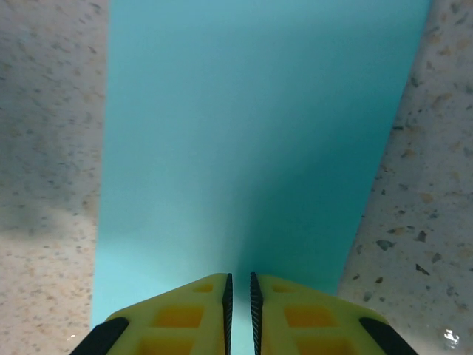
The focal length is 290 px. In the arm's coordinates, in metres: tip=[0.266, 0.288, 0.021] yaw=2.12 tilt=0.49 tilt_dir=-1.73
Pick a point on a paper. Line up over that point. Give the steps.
Paper: at (252, 107)
Where the gripper would land: (254, 271)
Gap right in the picture ≈ 0.000 m
Gap up in the picture ≈ 0.057 m
Picture right, in the arm's axes = (cos(yaw), sin(yaw)) = (cos(2.12), sin(2.12)) = (-0.522, 0.853)
Picture up, in the arm's axes = (-sin(yaw), cos(yaw)) = (-0.853, -0.522)
Move = gap right · picture right + gap up · picture up = 0.000 · (-0.522, 0.853) + 0.057 · (-0.853, -0.522) = (-0.049, -0.030) m
New position = tip + move = (0.266, 0.288) + (-0.049, -0.030) = (0.217, 0.258) m
Length of the move = √((-0.049)² + (-0.030)²) = 0.057 m
Lined up to begin with (within 0.02 m)? 0.057 ≥ 0.02, so no
